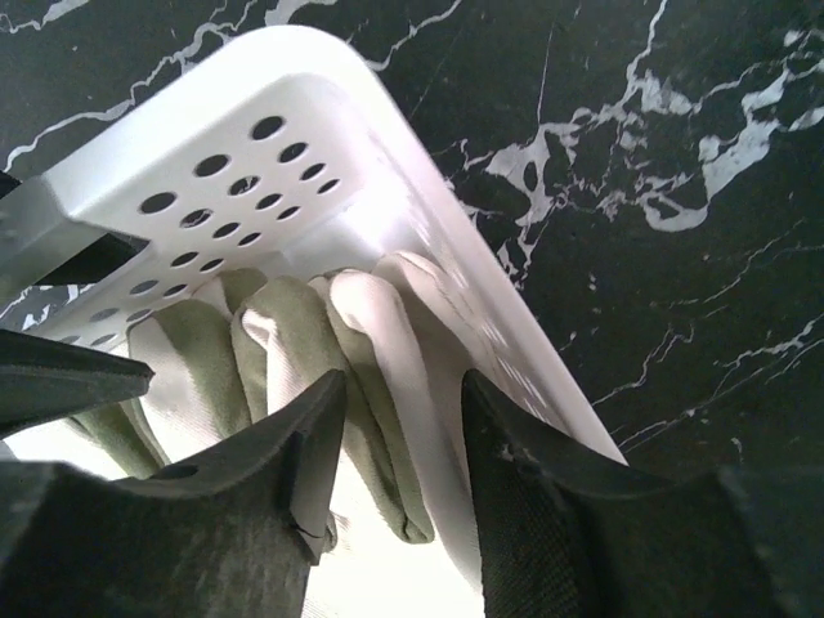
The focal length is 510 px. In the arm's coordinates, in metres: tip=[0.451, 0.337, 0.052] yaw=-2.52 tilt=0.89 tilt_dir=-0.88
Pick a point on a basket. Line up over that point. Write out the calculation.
Basket: pixel (276, 161)
Going straight down, the gripper lands at: (404, 380)
Error right in the image ≈ -0.028 m
Error up in the image ≈ 0.055 m
Image right, in the arm's axes = (cos(yaw), sin(yaw)) = (cos(-2.52), sin(-2.52)) = (-0.813, -0.582)
Image up, in the arm's axes = (-sin(yaw), cos(yaw)) = (0.582, -0.813)
Move = error right × image right + error up × image up = -0.028 × (-0.813, -0.582) + 0.055 × (0.582, -0.813) = (0.055, -0.028) m
Goal = tip + move = (0.451, 0.337) + (0.055, -0.028) = (0.506, 0.309) m
Distance to move = √(0.055² + (-0.028)²) = 0.062 m
Lined up before the move (within 0.02 m)? 0.062 ≥ 0.02, so no
